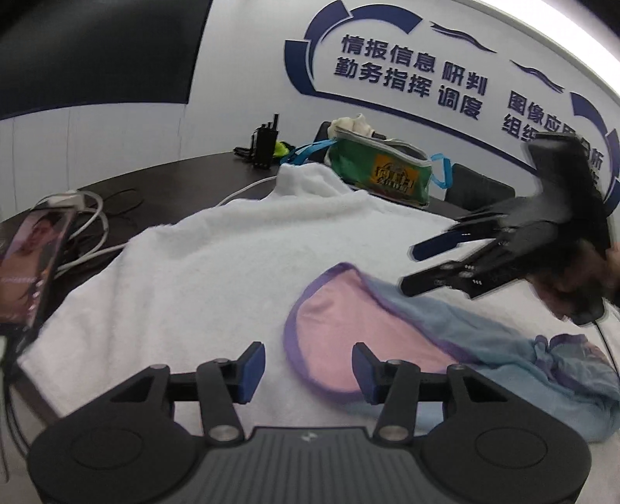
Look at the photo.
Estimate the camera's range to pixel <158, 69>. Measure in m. 1.521 metres
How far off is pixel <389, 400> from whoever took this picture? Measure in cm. 7.3 centimetres
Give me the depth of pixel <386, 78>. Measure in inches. 82.4 inches
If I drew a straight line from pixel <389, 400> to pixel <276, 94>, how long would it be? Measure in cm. 297.3 centimetres
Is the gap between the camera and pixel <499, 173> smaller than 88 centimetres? No
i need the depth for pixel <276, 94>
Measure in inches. 93.5 inches
